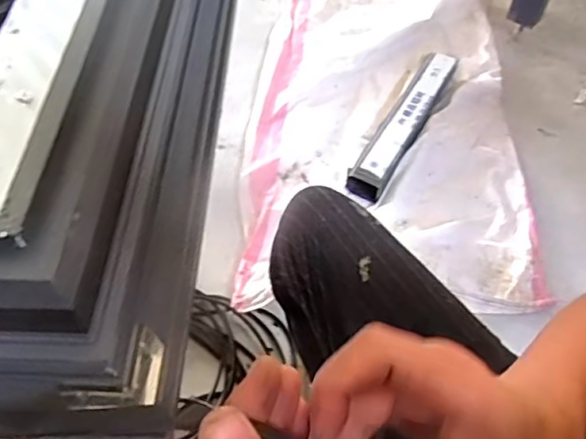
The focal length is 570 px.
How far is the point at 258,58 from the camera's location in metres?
1.526

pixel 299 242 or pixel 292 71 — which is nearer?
pixel 299 242

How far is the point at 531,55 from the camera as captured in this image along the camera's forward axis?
1.571m

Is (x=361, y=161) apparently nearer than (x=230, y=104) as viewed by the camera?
Yes

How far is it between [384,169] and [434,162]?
14.4 centimetres

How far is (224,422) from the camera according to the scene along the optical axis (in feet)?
0.587

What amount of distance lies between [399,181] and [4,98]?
1128 mm

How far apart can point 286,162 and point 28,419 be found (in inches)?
44.80

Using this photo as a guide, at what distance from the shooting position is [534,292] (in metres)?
1.115

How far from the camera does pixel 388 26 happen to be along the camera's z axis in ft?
5.318

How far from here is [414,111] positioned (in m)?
1.342

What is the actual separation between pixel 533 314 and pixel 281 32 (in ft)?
3.303

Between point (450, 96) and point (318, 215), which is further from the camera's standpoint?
point (450, 96)

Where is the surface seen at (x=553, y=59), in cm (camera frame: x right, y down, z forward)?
(71.3, -44.0, 156.6)

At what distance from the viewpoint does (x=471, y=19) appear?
1.591 m

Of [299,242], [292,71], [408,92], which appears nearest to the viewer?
[299,242]

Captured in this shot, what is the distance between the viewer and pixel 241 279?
44.14 inches

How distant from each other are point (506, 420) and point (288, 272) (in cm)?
44.1

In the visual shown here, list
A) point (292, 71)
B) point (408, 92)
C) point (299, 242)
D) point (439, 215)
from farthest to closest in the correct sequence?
point (292, 71) > point (408, 92) > point (439, 215) > point (299, 242)

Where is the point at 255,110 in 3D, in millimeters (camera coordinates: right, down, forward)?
(-93, -272, 1418)

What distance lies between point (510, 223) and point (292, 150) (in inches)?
19.97

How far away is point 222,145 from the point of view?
1358 millimetres

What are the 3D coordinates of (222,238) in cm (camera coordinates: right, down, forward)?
(-15.0, 4.1, 120.4)
